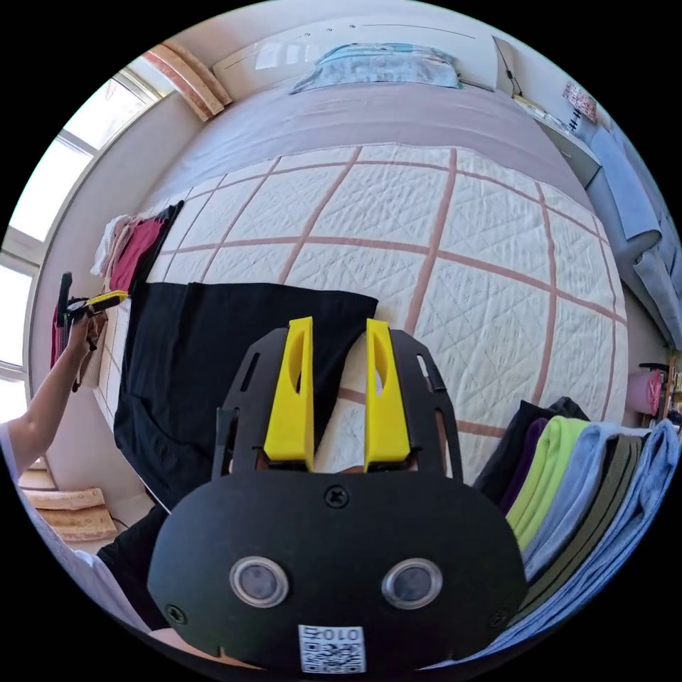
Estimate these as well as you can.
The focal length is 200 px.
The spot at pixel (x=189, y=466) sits twenty-four centimetres from the camera.
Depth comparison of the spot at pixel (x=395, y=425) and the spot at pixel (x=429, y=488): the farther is the spot at pixel (x=395, y=425).
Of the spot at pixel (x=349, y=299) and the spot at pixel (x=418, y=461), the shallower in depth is the spot at pixel (x=418, y=461).
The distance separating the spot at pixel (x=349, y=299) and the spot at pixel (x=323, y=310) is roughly three centimetres.
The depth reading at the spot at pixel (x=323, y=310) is twenty-four centimetres.
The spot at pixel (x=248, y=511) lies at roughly four centimetres from the camera.
